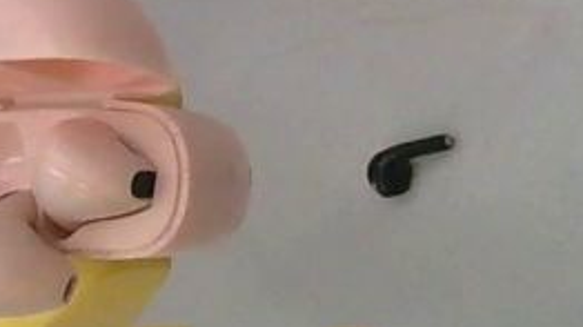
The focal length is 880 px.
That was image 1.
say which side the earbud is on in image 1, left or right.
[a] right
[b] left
b

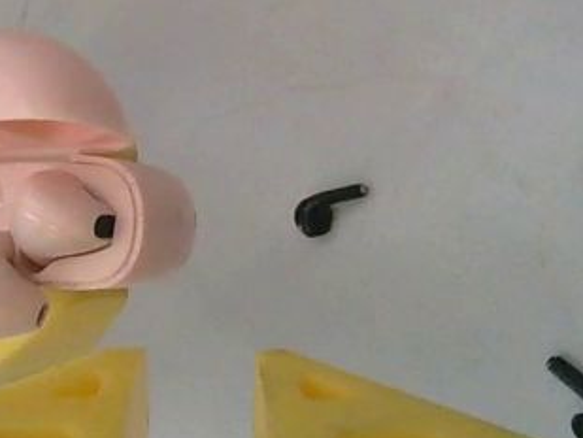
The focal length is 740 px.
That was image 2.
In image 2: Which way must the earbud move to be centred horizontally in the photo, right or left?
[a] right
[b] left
a

